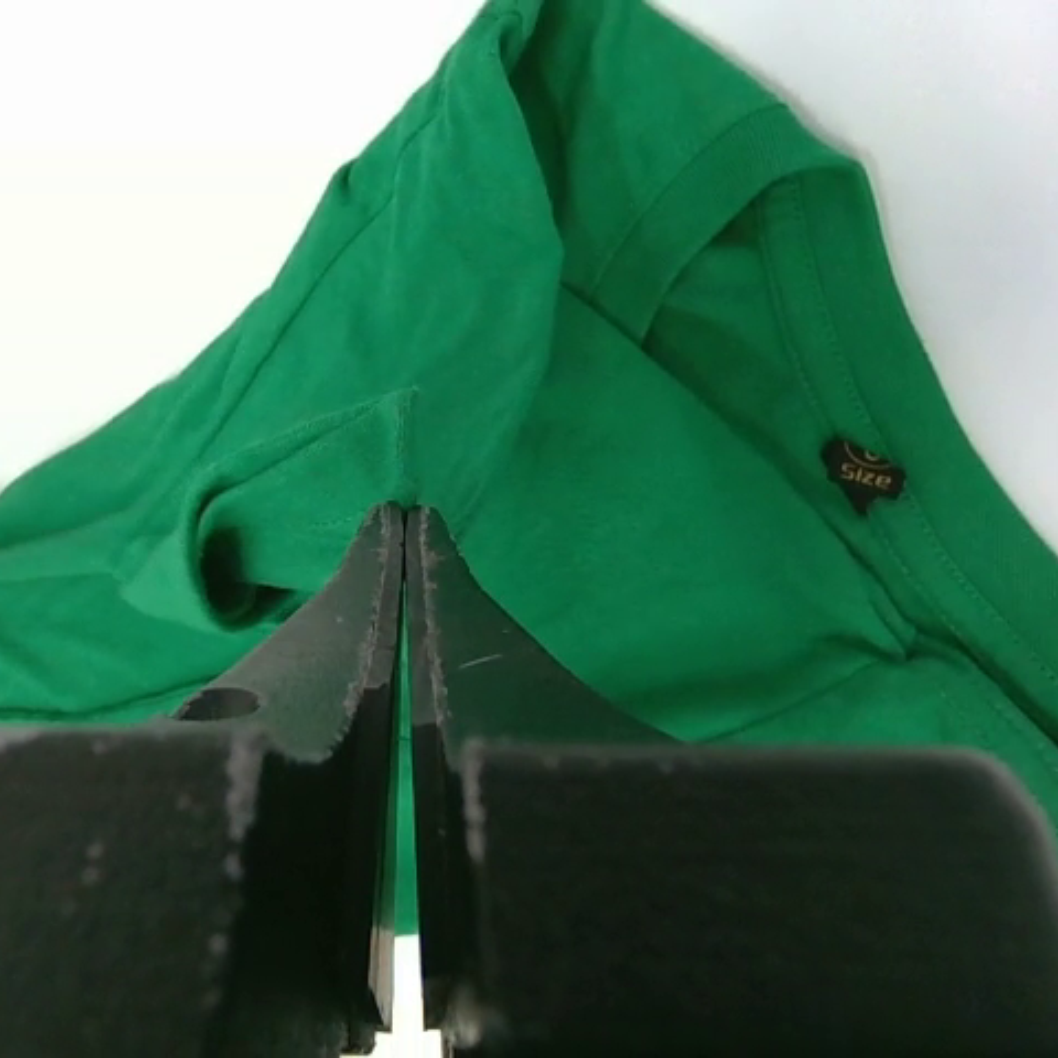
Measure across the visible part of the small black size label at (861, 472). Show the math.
Physical span ≈ 1.9 cm
Endpoints: (829, 440), (888, 499)
Span in pixels = sqrt((888 - 829)^2 + (499 - 440)^2) = 83 px
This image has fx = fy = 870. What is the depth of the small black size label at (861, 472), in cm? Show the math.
Depth = focal length * physical span / span in pixels = 870 * 1.9 / 83 = 19.9 cm
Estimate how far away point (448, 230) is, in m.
0.24
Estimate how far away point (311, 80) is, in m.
0.30
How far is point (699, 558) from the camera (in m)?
0.23
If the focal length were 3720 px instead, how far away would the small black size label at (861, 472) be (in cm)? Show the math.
Depth = focal length * physical span / span in pixels = 3720 * 1.9 / 83 = 85.2 cm
